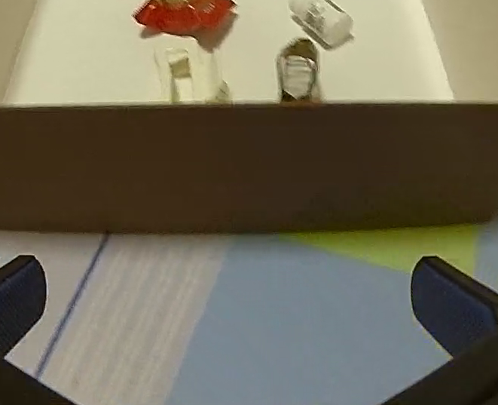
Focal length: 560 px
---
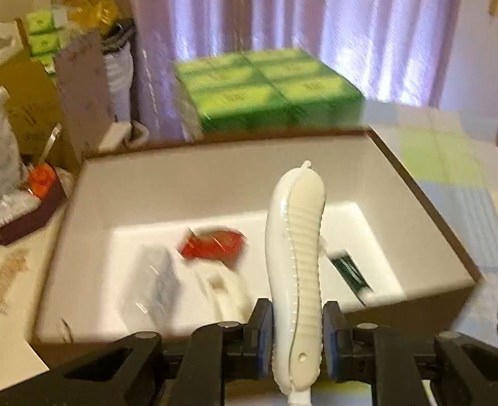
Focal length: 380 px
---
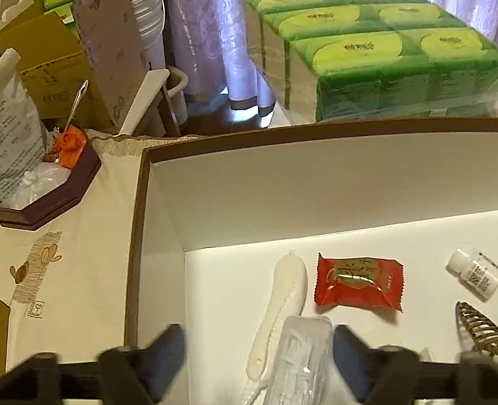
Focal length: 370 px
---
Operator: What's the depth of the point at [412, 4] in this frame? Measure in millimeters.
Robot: ~432 mm
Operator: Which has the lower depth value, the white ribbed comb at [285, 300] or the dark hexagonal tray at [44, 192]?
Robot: the white ribbed comb
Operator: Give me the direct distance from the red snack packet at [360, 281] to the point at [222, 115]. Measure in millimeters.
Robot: ~1534 mm
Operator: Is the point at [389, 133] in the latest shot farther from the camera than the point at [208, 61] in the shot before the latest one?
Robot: no
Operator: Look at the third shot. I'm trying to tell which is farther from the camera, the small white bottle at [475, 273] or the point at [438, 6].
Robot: the point at [438, 6]
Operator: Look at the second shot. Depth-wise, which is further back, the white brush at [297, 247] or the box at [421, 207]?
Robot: the box
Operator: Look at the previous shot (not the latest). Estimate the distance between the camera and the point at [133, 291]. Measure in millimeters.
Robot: ~334 mm
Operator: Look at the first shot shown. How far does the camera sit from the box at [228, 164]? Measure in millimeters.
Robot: ~273 mm
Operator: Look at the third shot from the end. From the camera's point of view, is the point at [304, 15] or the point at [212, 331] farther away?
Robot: the point at [304, 15]
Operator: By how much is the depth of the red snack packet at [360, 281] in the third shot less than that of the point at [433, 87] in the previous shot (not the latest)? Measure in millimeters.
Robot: 1257 mm
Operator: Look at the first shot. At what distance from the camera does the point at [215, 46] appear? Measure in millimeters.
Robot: ~416 mm
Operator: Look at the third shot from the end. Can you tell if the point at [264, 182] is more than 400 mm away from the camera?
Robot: no
